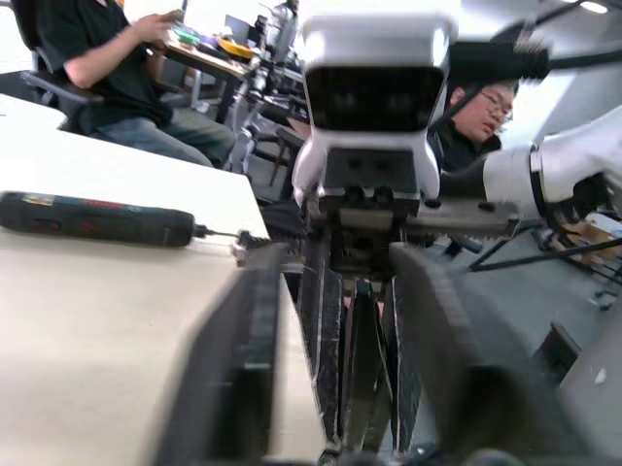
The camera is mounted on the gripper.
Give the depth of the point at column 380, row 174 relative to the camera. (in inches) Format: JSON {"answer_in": 5.5}
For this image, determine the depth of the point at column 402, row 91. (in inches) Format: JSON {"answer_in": 4.7}
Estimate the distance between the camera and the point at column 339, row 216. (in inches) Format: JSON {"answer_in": 5.7}
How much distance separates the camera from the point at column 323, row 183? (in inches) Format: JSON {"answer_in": 5.5}
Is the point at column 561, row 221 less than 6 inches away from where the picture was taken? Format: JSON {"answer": false}
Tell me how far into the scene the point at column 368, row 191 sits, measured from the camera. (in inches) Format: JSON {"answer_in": 5.4}
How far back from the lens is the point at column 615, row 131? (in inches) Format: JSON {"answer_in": 10.4}
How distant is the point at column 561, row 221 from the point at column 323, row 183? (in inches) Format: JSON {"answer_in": 9.9}
